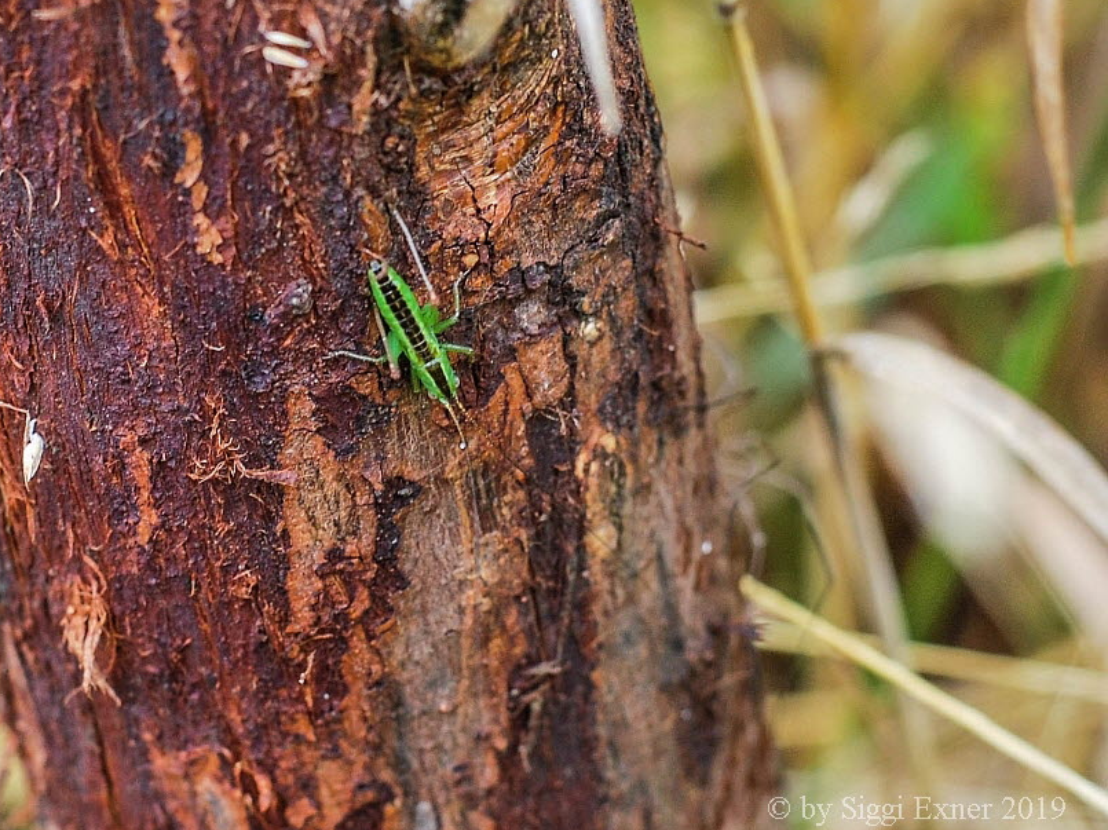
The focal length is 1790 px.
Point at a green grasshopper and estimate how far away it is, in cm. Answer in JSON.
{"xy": [414, 332], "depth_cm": 14.4}
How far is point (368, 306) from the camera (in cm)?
14.4
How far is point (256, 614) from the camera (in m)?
0.158
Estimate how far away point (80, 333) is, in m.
0.147
